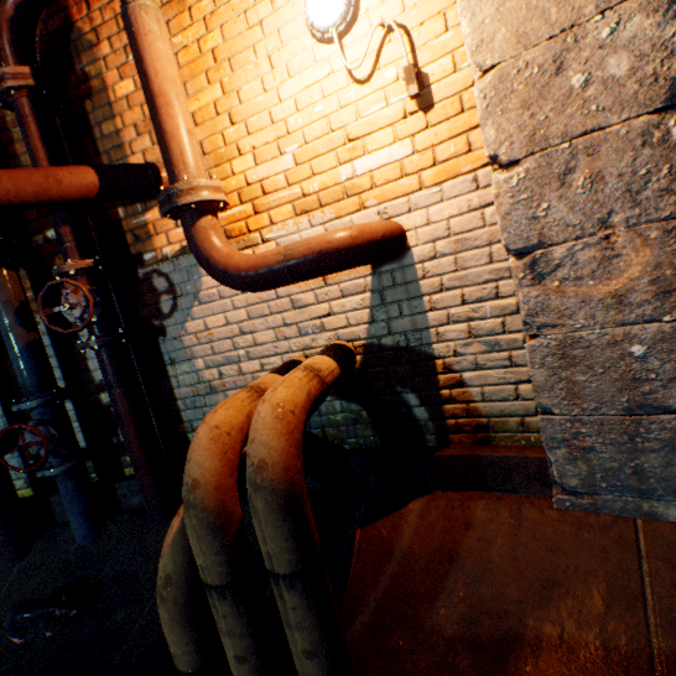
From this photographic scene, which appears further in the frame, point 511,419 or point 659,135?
point 511,419

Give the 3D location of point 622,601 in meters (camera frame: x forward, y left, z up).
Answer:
(1.62, -1.13, -1.05)

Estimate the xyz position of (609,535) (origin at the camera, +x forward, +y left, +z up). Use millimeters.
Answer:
(1797, -1200, -877)

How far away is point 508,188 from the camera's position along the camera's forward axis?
1758 millimetres

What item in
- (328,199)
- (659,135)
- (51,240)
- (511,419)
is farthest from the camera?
(51,240)

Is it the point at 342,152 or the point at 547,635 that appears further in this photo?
the point at 342,152

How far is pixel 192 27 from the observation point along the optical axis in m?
2.41

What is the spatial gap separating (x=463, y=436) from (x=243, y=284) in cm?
153

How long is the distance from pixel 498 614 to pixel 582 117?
207 cm

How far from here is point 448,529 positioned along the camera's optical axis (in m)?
2.12

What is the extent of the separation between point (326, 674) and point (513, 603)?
2.83 feet

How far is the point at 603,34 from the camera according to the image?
4.86 feet

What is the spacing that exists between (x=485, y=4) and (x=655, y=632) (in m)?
2.51

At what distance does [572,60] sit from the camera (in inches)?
60.8

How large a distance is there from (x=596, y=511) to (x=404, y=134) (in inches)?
81.5

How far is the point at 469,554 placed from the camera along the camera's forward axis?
6.53 feet

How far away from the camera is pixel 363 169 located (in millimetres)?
2222

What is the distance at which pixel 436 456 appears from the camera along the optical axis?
90.8 inches

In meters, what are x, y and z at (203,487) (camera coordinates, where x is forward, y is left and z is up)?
(1.50, 0.52, -0.58)

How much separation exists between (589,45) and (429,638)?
2.47m

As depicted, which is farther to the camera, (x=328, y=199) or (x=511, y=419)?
(x=328, y=199)

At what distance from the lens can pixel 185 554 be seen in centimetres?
170

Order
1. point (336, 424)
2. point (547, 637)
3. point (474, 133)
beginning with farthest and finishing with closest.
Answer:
point (336, 424), point (474, 133), point (547, 637)
